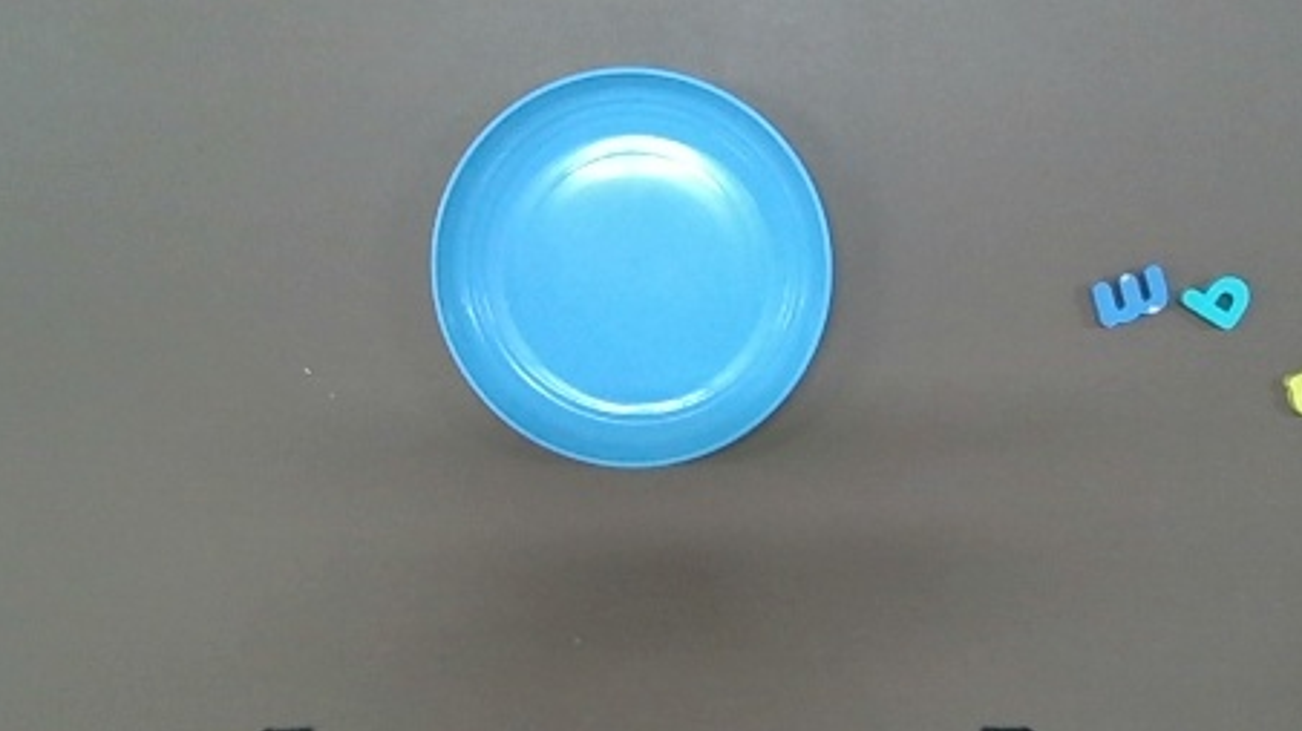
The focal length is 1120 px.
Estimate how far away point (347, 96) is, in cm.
56.3
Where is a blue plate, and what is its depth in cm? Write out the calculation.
Pixel: (629, 234)
Opposite edges: (433, 269), (831, 269)
Size in pixels = 831 − 433 = 398 px
True size ≈ 19.6 cm
Depth = focal length × true size / size in pixels = 1120 × 19.6 / 398 = 55.2 cm
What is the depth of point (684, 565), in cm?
59.5
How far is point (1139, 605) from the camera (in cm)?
59.5
